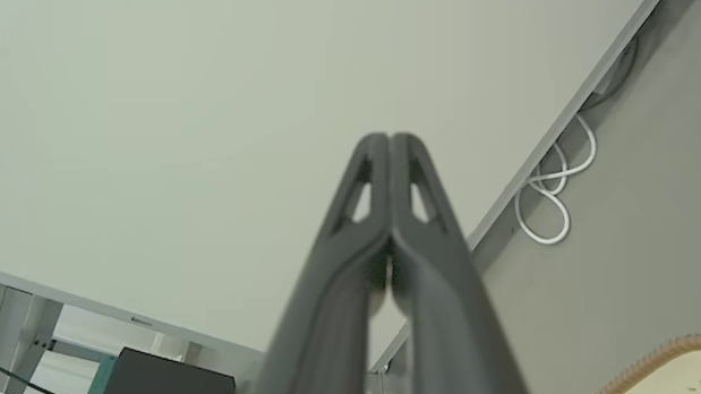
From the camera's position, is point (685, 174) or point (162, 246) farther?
point (162, 246)

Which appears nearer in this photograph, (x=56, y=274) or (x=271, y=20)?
(x=271, y=20)

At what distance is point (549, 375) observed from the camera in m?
0.759

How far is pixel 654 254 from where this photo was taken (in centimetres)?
65.2

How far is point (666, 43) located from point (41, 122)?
2.860ft

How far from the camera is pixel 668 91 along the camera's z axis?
701 mm

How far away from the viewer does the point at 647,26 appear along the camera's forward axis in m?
0.770

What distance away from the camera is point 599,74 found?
745mm

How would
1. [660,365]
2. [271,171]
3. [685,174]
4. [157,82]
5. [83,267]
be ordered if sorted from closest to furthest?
[660,365]
[685,174]
[157,82]
[271,171]
[83,267]

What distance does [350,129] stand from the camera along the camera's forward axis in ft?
2.580

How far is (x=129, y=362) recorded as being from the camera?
2287 millimetres

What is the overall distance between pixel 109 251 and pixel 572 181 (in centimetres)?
72.7

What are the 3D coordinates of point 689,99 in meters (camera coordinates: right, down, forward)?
(0.433, -0.123, 0.666)

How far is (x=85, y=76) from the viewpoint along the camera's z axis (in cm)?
73.2

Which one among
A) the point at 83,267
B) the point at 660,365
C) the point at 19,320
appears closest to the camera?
the point at 660,365

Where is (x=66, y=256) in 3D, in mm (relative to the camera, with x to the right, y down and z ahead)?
(-441, 90, 909)

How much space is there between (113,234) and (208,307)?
0.202 metres

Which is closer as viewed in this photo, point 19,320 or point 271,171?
point 271,171

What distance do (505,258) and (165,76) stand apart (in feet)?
1.981

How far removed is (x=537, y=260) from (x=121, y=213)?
635 millimetres

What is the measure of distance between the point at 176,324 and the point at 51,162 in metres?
0.348

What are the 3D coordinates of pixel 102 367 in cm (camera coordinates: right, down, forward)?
(-90.1, 61.4, 217.4)

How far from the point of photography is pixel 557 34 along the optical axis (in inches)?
27.95
